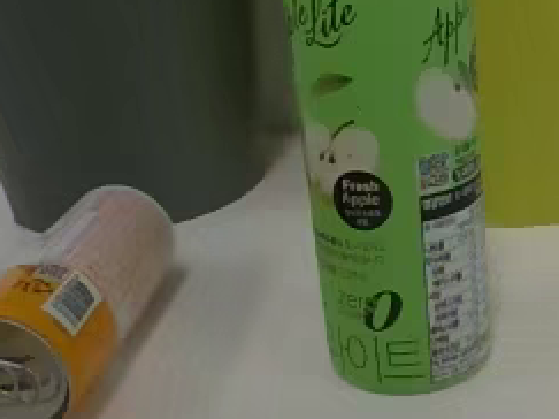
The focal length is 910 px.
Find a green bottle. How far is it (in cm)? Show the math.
Pixel: (392, 116)
Edge pixels: (298, 95), (473, 74)
Size in pixels = √((473 - 298)² + (95 - 74)²) = 176 px
Actual size ≈ 5.9 cm
Depth = focal length · actual size / size in pixels = 910 · 5.9 / 176 = 30.5 cm
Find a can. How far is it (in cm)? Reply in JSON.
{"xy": [54, 314], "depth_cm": 32.2}
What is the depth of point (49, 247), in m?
0.361
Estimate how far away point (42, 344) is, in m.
0.313
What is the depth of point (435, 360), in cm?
33.0
